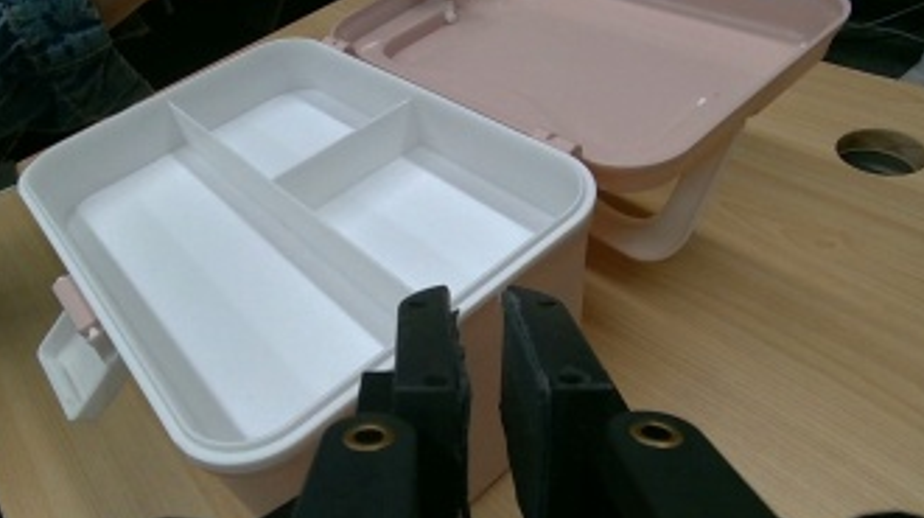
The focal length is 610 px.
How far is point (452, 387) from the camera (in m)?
0.08
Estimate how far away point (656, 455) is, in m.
0.07
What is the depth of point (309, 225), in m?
0.23
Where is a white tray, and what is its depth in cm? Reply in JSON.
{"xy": [284, 222], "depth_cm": 24.8}
